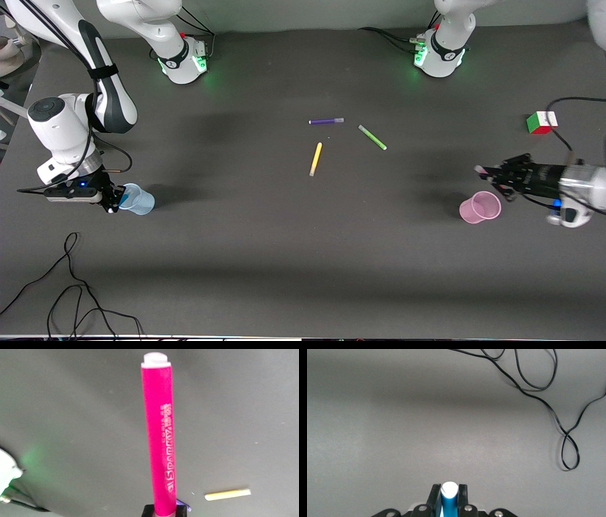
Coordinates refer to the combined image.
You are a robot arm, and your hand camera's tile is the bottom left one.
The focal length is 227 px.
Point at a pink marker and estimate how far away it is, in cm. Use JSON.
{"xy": [158, 452], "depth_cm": 12.3}
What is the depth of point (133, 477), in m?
0.616
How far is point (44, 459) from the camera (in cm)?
56.8
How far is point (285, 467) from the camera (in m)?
0.559
